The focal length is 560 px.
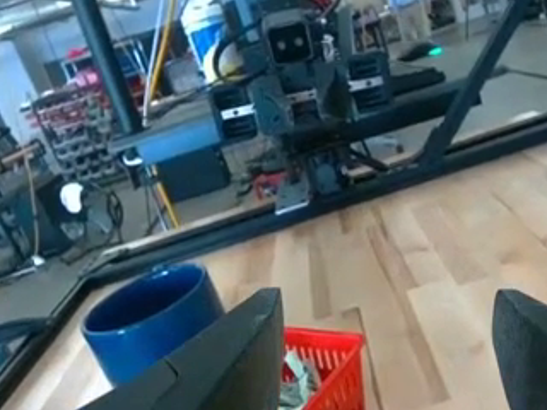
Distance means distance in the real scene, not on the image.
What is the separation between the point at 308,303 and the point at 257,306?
0.446m

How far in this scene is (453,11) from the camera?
3.375 meters

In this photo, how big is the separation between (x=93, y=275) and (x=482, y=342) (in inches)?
23.11

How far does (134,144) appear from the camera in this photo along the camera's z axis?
42.80 inches

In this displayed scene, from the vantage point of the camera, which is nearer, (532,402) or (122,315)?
(532,402)

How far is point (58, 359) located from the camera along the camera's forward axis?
0.638 metres

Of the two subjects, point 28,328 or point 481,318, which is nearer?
point 481,318

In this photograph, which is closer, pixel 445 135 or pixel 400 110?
pixel 445 135

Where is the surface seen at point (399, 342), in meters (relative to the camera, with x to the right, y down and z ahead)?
(0.100, 0.109, 0.427)

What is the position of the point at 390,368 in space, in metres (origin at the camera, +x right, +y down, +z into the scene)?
(0.088, 0.122, 0.403)

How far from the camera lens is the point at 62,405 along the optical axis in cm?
54.4

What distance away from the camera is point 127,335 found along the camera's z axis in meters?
0.421

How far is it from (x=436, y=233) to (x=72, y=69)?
12.224 ft

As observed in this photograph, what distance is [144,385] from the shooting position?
0.069 meters

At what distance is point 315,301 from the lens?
533 millimetres

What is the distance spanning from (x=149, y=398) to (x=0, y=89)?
170.50 inches

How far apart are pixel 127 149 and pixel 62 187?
2663mm

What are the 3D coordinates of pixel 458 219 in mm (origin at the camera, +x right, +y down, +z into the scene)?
(203, 16, 584)

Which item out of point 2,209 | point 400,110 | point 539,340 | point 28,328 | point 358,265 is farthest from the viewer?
point 2,209

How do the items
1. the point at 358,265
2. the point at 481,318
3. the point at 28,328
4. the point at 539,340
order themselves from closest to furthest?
1. the point at 539,340
2. the point at 481,318
3. the point at 358,265
4. the point at 28,328

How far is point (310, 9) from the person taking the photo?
551mm

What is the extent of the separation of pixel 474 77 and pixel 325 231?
0.983 ft

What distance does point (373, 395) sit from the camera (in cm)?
38.4
